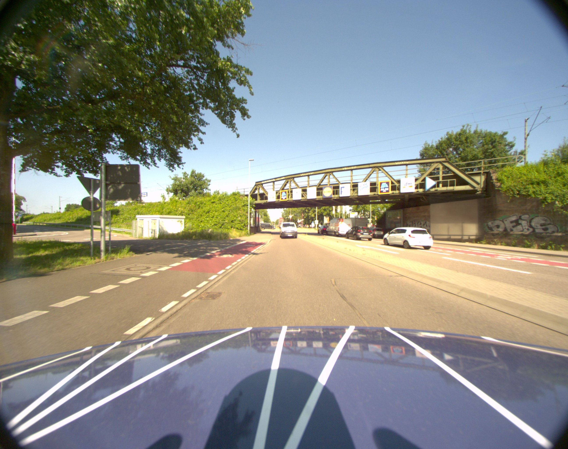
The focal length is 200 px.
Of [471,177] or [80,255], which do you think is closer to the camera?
[80,255]

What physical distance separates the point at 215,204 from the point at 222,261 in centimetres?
2522

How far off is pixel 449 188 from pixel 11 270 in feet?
92.8

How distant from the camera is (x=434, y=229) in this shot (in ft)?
75.0

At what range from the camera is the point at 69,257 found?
8.78 meters

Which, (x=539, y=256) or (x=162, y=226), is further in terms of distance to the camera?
(x=162, y=226)

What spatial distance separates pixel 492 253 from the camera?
1274cm

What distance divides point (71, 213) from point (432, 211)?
4270 inches

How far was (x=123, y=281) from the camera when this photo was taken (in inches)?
221

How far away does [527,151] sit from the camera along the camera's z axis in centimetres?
2717

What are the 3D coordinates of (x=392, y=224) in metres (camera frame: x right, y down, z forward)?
(16.31, -0.32, 30.26)

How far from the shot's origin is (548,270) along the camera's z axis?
25.6ft

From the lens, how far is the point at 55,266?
22.8 feet

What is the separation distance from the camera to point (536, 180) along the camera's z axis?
14572mm

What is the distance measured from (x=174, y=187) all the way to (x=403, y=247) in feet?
229

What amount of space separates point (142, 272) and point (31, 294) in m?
2.39

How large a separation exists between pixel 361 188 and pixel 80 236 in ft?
109

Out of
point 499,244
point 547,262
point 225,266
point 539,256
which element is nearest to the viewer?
point 225,266

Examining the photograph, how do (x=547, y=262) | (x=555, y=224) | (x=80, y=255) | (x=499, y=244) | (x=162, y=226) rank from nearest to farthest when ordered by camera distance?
(x=80, y=255) → (x=547, y=262) → (x=555, y=224) → (x=499, y=244) → (x=162, y=226)

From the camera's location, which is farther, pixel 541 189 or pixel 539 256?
pixel 541 189

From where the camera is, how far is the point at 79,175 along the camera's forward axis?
12639mm

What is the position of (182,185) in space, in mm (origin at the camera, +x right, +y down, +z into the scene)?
(-33407, -13263, 64857)

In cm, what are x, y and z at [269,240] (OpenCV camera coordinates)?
(-157, 143, 2060)
